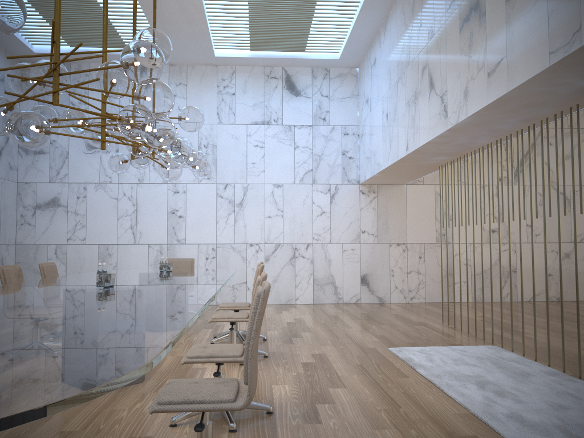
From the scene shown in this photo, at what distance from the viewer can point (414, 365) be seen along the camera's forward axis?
197 inches

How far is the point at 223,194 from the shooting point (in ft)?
34.4

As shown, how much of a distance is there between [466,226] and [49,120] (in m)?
5.26

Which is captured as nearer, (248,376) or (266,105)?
(248,376)

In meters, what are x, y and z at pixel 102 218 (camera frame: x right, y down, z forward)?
(-3.85, -0.01, 10.30)

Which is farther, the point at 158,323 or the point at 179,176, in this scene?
the point at 179,176

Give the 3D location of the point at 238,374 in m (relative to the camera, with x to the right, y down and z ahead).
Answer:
(-0.50, 1.45, 4.69)

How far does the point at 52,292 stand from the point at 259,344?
282 cm

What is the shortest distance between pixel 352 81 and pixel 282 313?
517cm

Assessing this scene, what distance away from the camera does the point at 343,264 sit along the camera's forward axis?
1058 cm

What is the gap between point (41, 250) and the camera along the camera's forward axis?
1018 cm

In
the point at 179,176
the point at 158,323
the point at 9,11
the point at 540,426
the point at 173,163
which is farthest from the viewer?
the point at 179,176

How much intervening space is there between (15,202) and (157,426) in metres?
8.41

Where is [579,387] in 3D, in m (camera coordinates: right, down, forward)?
(2.36, 1.38, 4.15)

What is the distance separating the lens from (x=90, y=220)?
10.3 m

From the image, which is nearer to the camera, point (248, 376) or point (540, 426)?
point (248, 376)

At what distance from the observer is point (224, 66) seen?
1064cm

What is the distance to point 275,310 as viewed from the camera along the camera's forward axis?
31.0ft

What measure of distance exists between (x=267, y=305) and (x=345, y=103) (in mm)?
4557

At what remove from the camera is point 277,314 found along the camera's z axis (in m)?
8.88

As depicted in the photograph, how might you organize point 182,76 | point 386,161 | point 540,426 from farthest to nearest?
point 182,76, point 386,161, point 540,426

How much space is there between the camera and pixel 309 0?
8.06 meters

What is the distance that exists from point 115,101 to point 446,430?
369 inches
